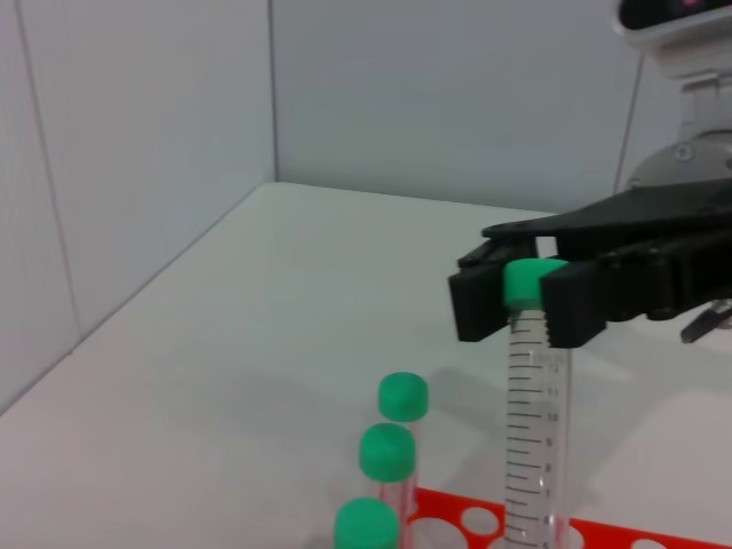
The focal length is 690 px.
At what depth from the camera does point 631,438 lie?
1.463 ft

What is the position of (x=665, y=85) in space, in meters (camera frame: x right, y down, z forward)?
(0.306, -0.192, 0.701)

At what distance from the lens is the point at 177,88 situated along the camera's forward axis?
0.60 meters

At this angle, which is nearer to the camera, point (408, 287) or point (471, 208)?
point (408, 287)

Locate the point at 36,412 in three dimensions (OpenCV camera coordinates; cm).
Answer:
(-20.3, 8.5, 44.5)

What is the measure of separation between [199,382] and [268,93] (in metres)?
0.41

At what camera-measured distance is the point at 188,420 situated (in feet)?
1.45

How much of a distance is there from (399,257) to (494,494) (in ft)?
0.99

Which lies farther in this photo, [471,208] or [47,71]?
[471,208]

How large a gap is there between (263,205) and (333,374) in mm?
319

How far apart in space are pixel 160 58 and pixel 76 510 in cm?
35.4

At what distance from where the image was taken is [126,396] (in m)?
0.46

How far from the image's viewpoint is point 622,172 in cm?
75.0

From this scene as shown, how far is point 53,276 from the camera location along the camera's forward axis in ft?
1.55

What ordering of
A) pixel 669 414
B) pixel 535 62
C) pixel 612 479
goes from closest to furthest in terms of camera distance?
pixel 612 479 → pixel 669 414 → pixel 535 62

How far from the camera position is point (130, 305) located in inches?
22.19

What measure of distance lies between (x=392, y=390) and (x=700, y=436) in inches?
10.58

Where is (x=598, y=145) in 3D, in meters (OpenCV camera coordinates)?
(0.255, -0.140, 0.744)

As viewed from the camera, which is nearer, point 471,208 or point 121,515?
point 121,515

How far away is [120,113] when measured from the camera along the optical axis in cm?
52.1

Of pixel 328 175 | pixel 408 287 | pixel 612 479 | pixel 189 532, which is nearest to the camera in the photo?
pixel 189 532

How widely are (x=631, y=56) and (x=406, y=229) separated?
0.916ft

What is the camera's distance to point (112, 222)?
530 millimetres
